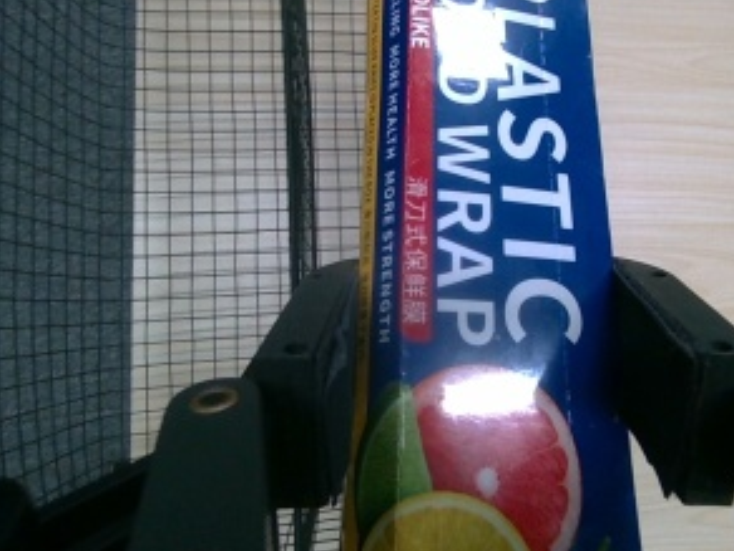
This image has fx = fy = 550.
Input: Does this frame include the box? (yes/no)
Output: yes
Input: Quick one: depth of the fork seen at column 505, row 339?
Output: not in this picture
